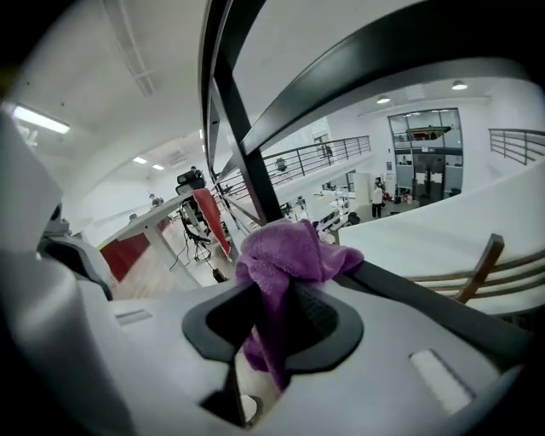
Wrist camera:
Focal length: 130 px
[request] Report the point-to-point distance between the spot at pixel <364, 242> and the purple cloth located at <289, 251>. In metres, please. A rough figure will do. Format: JSON
[reply] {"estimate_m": 2.2}
[request] Report the point-to-point distance between the spot at pixel <201, 148> and the spot at pixel <255, 267>. In metres, please. A rough figure will do. Format: JSON
[reply] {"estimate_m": 8.4}
[request] Report the point-to-point distance between the spot at pixel <189, 129> and the spot at pixel <329, 229>. In metres, please. A rough figure will do. Format: JSON
[reply] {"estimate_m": 5.3}
[request] Report the point-to-point distance between the spot at pixel <186, 116> and the spot at pixel <358, 169>. In metres, please. A rough figure will do. Format: JSON
[reply] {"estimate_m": 8.4}
[request] What distance separates the purple cloth located at <289, 251> from the camera in metres? A rough figure will do. Format: JSON
[reply] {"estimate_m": 0.1}
[request] distance camera the spot at pixel <255, 267>
In metres, please. A rough figure will do. Format: JSON
[reply] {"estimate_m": 0.1}
[request] Which one's nearer, the spot at pixel <186, 116> or the spot at pixel <329, 229>? Format: JSON
[reply] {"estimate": "spot at pixel <186, 116>"}
[request] the depth at the spot at pixel <189, 129> in metres? A rough figure will do. Format: JSON
[reply] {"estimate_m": 2.2}
